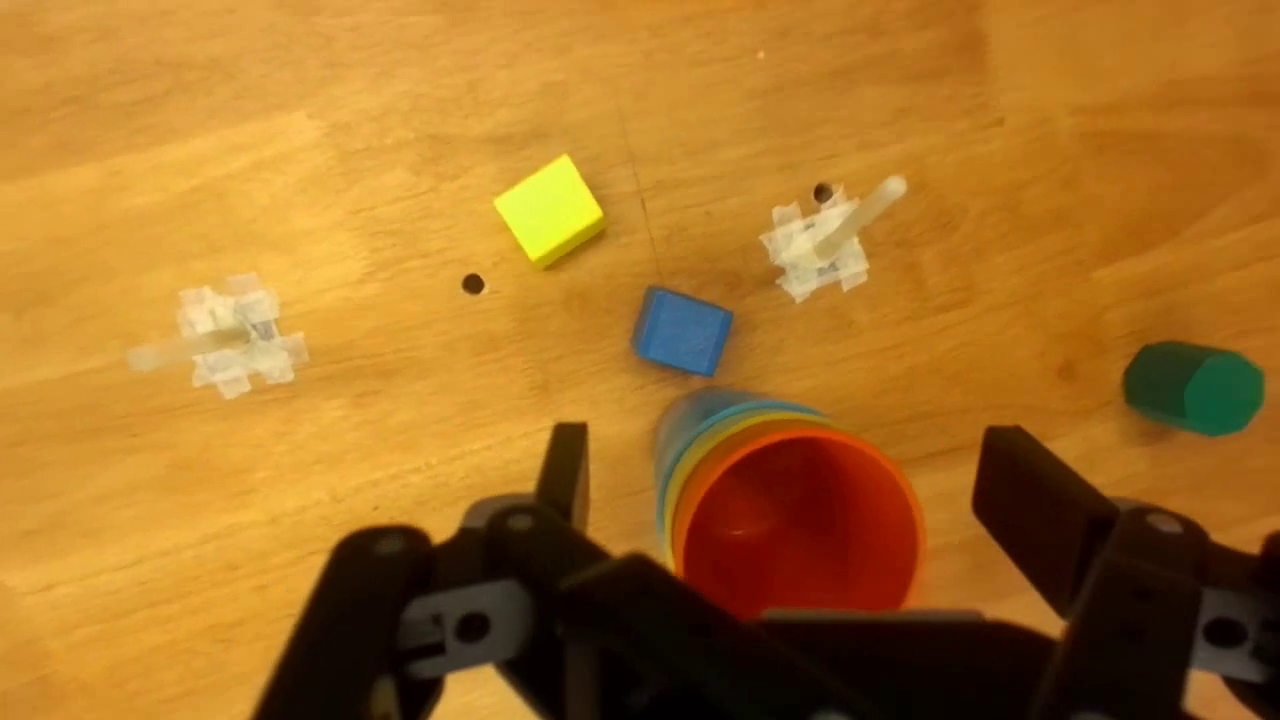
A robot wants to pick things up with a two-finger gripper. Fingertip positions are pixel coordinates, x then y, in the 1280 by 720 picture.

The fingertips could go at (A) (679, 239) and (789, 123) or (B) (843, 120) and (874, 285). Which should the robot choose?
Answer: B

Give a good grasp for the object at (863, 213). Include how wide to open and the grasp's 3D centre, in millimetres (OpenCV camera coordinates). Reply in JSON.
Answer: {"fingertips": [[818, 271], [925, 158]], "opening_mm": 57, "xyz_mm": [86, -55, 274]}

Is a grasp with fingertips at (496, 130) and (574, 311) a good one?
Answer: Yes

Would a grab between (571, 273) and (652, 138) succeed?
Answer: No

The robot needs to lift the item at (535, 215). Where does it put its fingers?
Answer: [[497, 250], [608, 179]]

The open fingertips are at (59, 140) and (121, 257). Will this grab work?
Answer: No

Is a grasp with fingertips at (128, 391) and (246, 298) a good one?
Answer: Yes

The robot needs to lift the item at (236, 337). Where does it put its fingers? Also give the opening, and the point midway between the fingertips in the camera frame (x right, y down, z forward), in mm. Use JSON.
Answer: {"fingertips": [[148, 315], [204, 390]], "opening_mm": 30, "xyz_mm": [-155, -3, 245]}

